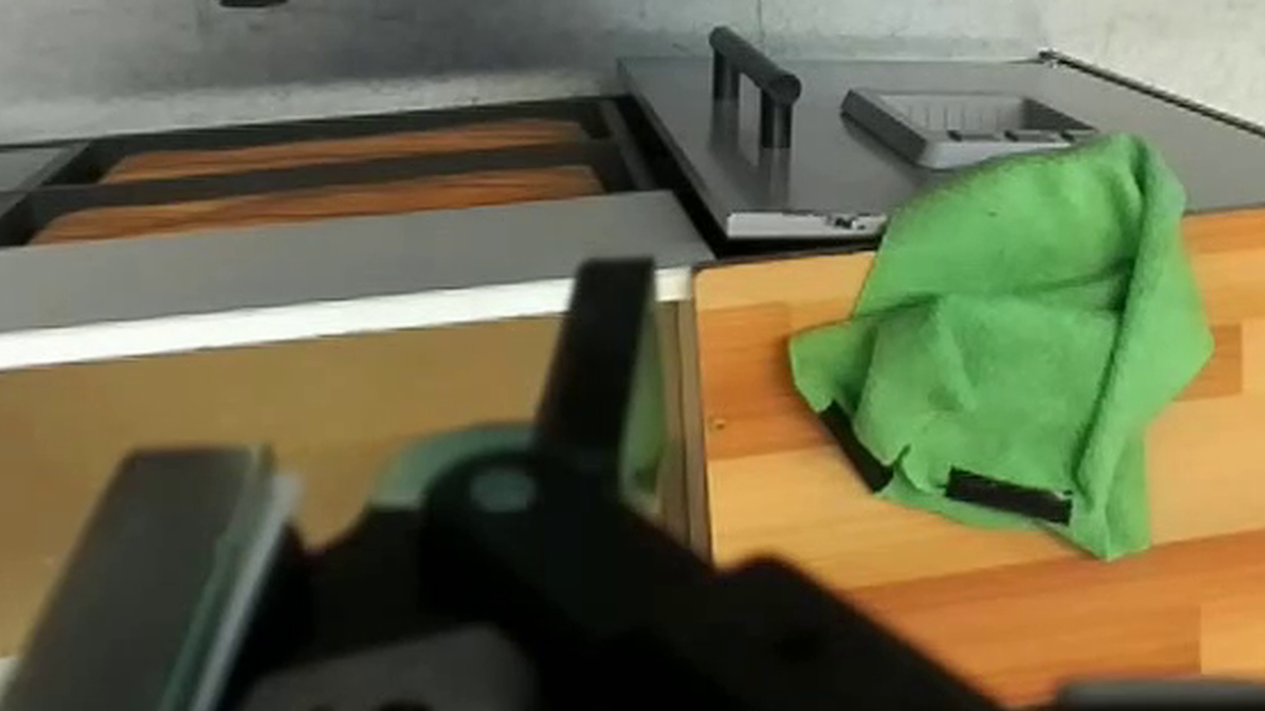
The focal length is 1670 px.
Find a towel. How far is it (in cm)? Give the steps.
Position in the image: (1024, 342)
Edge pixels: (945, 514), (1065, 150)
Apparent span = √((1065 − 945)² + (514 − 150)²) = 383 px
Physical span ≈ 15.2 cm
Distance from the camera = focal length × physical span ÷ apparent span = 1670 × 15.2 ÷ 383 = 66.3 cm
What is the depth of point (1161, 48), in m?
1.269
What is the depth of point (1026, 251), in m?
0.660
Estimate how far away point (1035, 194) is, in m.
0.662
